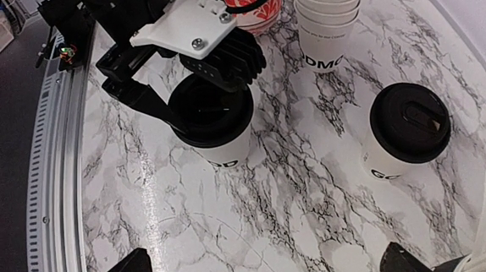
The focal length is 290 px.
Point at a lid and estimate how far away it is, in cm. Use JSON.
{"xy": [411, 125], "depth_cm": 25.3}
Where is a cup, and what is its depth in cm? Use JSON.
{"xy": [323, 41], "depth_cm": 36.4}
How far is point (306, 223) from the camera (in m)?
0.332
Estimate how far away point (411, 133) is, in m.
0.248
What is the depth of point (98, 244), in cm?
32.7
